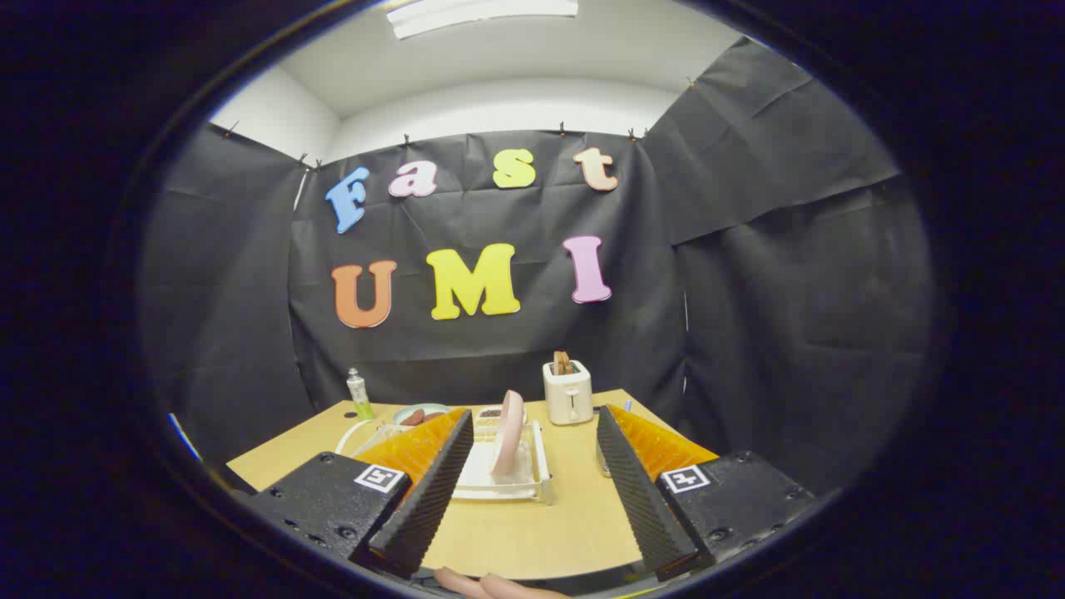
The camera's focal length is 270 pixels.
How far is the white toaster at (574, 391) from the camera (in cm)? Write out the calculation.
True span ≈ 13.1 cm
Opposite edges: (544, 395), (591, 390)
Span in pixels = √((591 - 544)² + (395 - 390)²) = 47 px
Depth = focal length · true span / span in pixels = 270 · 13.1 / 47 = 75.3 cm
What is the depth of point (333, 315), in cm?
91.8
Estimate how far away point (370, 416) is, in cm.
69.1
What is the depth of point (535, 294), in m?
1.056
